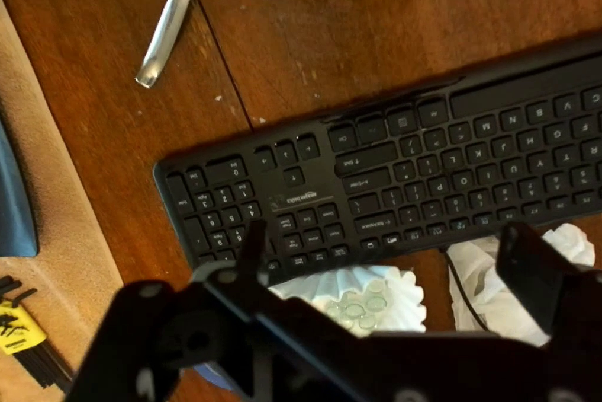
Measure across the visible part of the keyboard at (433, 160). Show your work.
Actual size ~ 13.2 cm
Edges: (413, 89), (457, 241)
Apparent size = sqrt((457 - 413)**2 + (241 - 89)**2) = 158 px
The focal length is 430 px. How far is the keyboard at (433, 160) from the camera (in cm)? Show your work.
Distance = focal length * actual size / apparent size = 430 * 13.2 / 158 = 35.9 cm
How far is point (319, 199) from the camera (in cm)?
36.9
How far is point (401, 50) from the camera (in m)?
0.332
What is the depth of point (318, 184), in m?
0.365
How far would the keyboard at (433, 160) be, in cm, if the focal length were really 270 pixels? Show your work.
Distance = focal length * actual size / apparent size = 270 * 13.2 / 158 = 22.6 cm
